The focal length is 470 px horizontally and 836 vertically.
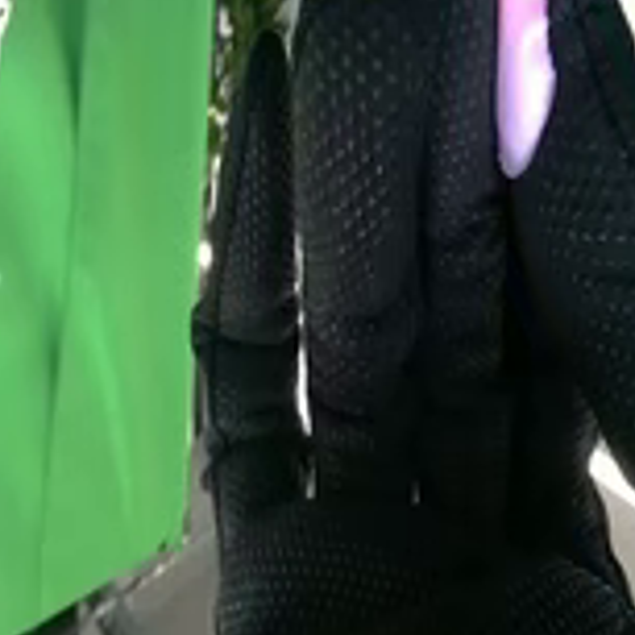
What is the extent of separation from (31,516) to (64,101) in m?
0.59

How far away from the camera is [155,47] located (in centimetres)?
113.0

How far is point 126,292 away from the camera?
122.9 cm

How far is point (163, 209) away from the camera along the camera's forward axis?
4.031 ft

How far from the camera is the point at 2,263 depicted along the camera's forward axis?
3.555 ft

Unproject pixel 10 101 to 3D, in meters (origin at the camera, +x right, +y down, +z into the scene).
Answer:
(-0.606, -0.241, 1.021)

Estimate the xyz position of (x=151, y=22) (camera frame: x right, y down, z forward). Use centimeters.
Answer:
(-36.7, -37.1, 111.3)

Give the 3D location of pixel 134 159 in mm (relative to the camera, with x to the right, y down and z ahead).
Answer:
(-423, -207, 1166)

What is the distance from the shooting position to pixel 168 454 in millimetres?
1386

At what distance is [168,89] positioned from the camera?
116.8 centimetres

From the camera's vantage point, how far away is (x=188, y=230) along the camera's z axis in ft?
4.18

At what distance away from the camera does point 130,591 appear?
263.5cm

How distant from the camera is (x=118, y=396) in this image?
1279 millimetres

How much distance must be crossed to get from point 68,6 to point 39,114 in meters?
0.14

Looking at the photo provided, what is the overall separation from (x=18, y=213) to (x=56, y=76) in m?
0.18

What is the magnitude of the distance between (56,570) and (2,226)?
0.53m

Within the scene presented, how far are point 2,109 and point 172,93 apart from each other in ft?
1.07
